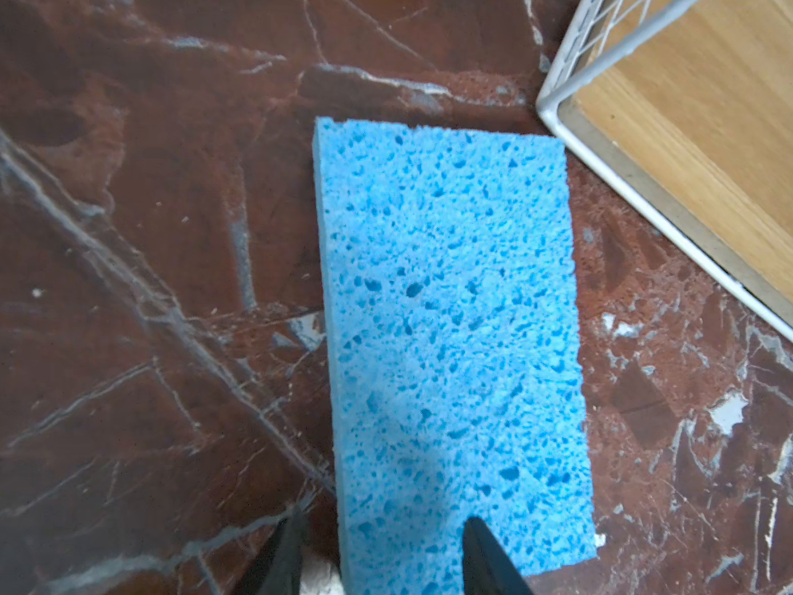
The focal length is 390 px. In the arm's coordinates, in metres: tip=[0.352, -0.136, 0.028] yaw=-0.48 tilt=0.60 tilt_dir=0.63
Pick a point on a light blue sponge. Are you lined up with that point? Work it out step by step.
Light blue sponge: pixel (453, 346)
Going straight down, the gripper lands at: (373, 534)
Offset right in the picture ≈ 0.024 m
Offset up in the picture ≈ 0.045 m
Picture right, in the arm's axes = (cos(yaw), sin(yaw)) = (cos(-0.48), sin(-0.48)) = (0.887, -0.462)
Picture up, in the arm's axes = (-sin(yaw), cos(yaw)) = (0.462, 0.887)
Move = offset right × picture right + offset up × picture up = 0.024 × (0.887, -0.462) + 0.045 × (0.462, 0.887) = (0.042, 0.029) m
Target = tip + move = (0.352, -0.136) + (0.042, 0.029) = (0.394, -0.107) m
Distance to move = √(0.042² + 0.029²) = 0.051 m
Lined up (within 0.02 m)? 0.051 ≥ 0.02, so no
